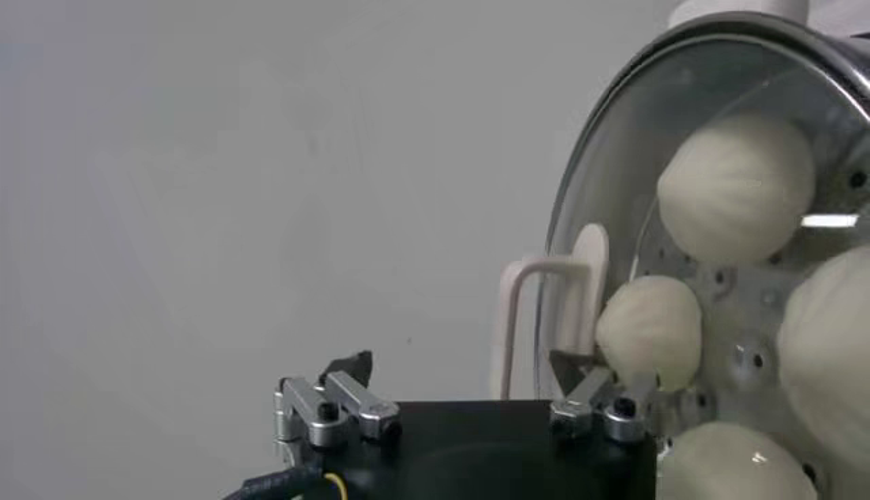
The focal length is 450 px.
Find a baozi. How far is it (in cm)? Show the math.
Pixel: (736, 188)
Edges: (678, 148), (795, 227)
Apparent size = √((795 − 678)² + (227 − 148)²) = 141 px
True size ≈ 6.4 cm
Depth = focal length × true size / apparent size = 450 × 6.4 / 141 = 20.4 cm
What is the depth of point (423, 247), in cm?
54.4
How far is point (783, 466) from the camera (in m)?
0.189
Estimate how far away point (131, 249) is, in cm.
52.8
